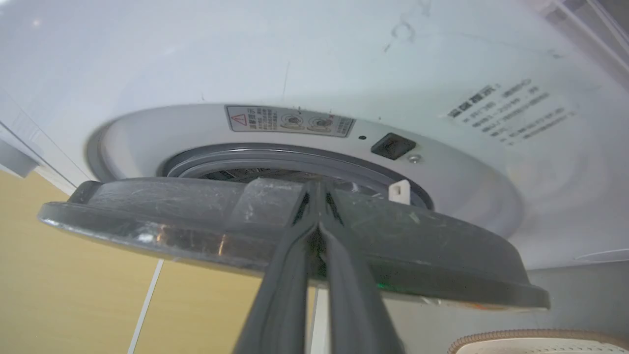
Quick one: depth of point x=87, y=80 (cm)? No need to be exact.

approx. 12 centimeters

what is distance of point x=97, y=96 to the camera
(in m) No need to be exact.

approx. 0.13 meters

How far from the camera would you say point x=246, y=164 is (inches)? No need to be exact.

approx. 8 inches

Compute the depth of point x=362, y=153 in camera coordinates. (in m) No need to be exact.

approx. 0.18 meters

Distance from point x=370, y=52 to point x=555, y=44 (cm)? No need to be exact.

approx. 6 centimeters

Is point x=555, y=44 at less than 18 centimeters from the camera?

yes

